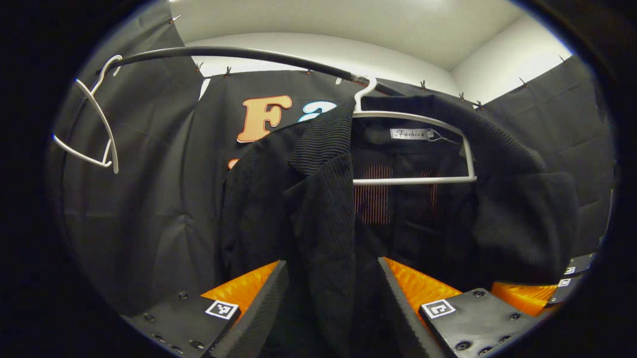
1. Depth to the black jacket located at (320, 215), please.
Estimated at 18.1 cm.
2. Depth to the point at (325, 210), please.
Estimated at 17.8 cm.
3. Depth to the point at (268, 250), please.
Estimated at 21.9 cm.
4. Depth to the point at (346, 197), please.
Estimated at 17.6 cm.
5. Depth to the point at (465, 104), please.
Estimated at 98.6 cm.
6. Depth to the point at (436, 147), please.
Estimated at 19.5 cm.
